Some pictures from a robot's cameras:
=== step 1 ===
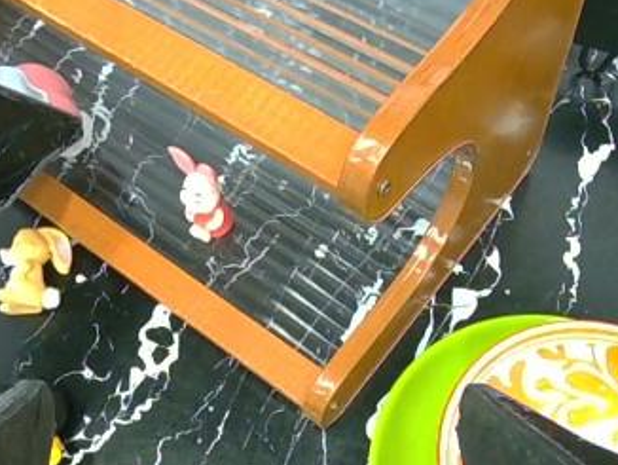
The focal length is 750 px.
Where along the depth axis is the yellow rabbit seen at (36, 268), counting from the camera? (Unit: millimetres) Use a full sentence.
In camera coordinates, the yellow rabbit seen at (36, 268) has a depth of 399 mm.
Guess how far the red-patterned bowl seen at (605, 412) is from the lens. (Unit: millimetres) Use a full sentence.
The red-patterned bowl seen at (605, 412) lies at roughly 323 mm from the camera.
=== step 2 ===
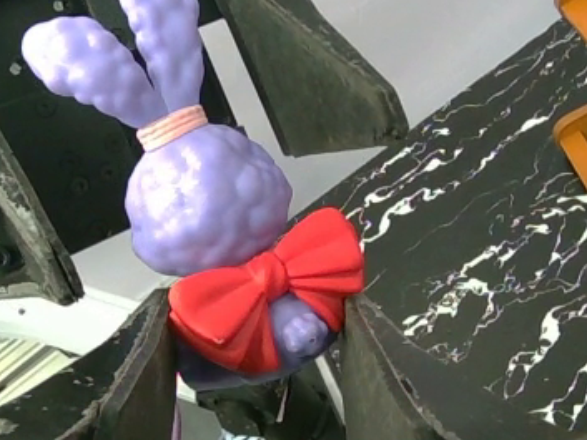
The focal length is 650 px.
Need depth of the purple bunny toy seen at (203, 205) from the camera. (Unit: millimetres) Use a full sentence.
Along the camera's viewing axis, the purple bunny toy seen at (203, 205) is 125 mm out.
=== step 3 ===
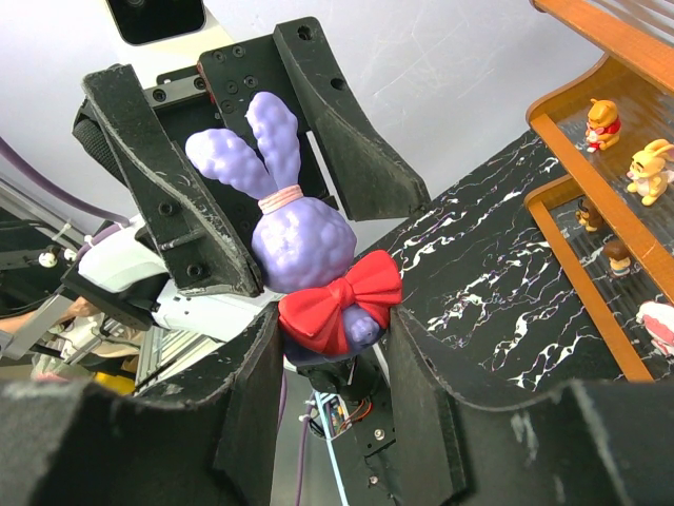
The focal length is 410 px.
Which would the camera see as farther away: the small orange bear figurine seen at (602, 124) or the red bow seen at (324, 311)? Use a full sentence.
Between the red bow seen at (324, 311) and the small orange bear figurine seen at (602, 124), the one that lies farther from the camera is the small orange bear figurine.
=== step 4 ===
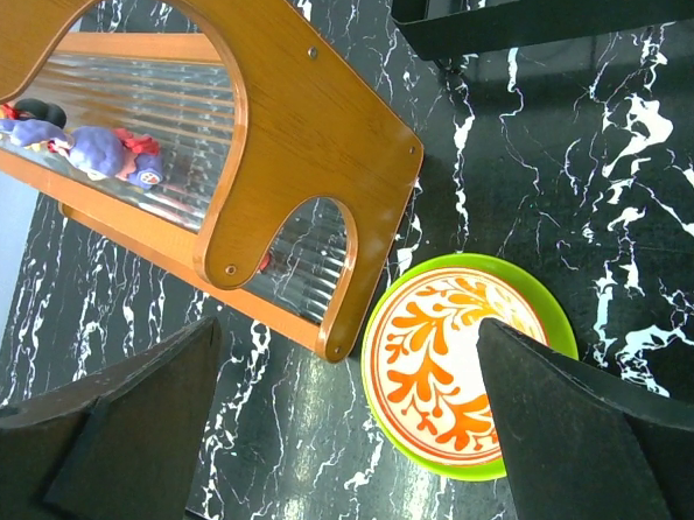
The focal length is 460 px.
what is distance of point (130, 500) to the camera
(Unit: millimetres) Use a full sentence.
Measured from the camera, point (130, 500) is 87 mm away.
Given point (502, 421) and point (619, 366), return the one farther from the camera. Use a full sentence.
Comparing point (619, 366) and point (502, 421), the more distant object is point (619, 366).
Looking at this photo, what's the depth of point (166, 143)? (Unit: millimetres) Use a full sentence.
In camera coordinates, point (166, 143) has a depth of 313 mm.
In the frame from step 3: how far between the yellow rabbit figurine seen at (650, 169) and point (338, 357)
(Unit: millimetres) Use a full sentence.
The vector from the yellow rabbit figurine seen at (650, 169) to point (338, 357) has a length of 345 mm.
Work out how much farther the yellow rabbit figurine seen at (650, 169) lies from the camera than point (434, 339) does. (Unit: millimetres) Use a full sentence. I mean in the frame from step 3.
The distance from the camera to the yellow rabbit figurine seen at (650, 169) exceeds that to point (434, 339) by 228 mm.
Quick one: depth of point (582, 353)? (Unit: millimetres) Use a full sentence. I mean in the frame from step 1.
The camera is separated from point (582, 353) by 314 mm.
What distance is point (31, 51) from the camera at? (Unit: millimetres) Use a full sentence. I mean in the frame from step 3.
The distance from the camera to point (31, 51) comes out to 542 mm.
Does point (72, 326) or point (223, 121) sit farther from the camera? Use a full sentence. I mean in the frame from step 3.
From the camera's viewpoint, the farther of point (72, 326) and point (223, 121) is point (72, 326).
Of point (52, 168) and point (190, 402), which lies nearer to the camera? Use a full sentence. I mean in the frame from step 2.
Of point (52, 168) and point (190, 402), nearest the camera position is point (190, 402).
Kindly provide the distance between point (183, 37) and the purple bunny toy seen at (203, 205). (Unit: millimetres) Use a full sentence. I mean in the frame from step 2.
The segment joining point (183, 37) and the purple bunny toy seen at (203, 205) has a length of 36 mm.
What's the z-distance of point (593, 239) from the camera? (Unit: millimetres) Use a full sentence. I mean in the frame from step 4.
Point (593, 239) sits 295 mm from the camera.
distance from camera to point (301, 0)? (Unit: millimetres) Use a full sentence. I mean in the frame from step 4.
Seen from the camera, point (301, 0) lies at a depth of 499 mm.
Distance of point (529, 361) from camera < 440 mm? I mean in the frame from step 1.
Yes.
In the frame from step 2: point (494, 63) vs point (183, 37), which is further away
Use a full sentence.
From the camera's viewpoint, the farther of point (494, 63) and point (183, 37) is point (494, 63).
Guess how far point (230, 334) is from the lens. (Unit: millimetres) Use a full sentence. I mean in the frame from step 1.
The camera sees point (230, 334) at a depth of 360 mm.
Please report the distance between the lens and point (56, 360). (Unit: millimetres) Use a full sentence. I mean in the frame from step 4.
Point (56, 360) is at a depth of 616 mm.
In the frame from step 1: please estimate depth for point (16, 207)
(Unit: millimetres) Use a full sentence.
The photo places point (16, 207) at a depth of 441 mm.
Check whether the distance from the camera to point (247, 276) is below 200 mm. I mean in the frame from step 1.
No.
